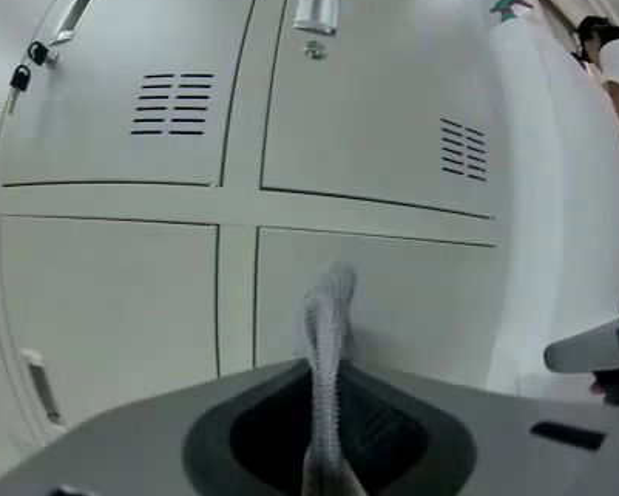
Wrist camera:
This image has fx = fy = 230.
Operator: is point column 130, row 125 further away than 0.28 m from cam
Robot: no
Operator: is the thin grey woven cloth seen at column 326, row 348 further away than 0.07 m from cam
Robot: yes
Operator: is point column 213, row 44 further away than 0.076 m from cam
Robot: yes
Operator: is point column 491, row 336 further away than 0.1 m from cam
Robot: yes
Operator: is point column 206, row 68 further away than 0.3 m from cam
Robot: no
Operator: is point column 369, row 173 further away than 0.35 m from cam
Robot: no
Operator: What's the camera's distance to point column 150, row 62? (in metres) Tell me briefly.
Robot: 0.153 m, roughly.
